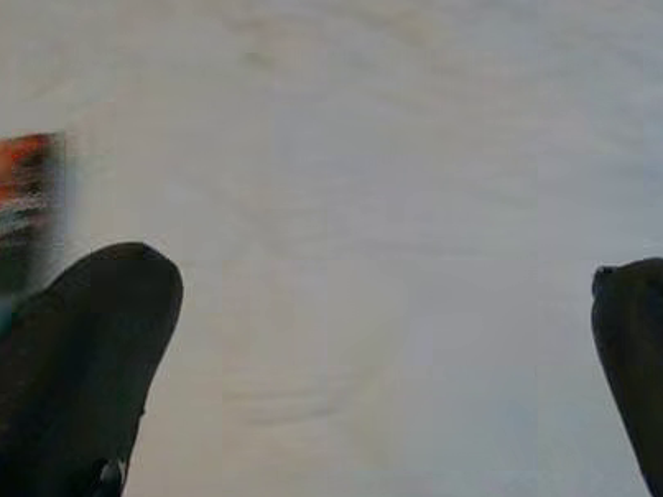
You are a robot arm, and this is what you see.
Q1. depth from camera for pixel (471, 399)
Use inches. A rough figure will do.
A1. About 12 inches

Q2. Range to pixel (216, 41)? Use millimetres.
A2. About 596 millimetres

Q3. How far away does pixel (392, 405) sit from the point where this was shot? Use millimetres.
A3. About 316 millimetres

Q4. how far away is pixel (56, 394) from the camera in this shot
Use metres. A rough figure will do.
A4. About 0.07 metres

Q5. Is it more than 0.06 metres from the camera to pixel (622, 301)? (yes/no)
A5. Yes

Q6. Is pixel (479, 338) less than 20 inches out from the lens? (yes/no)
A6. Yes

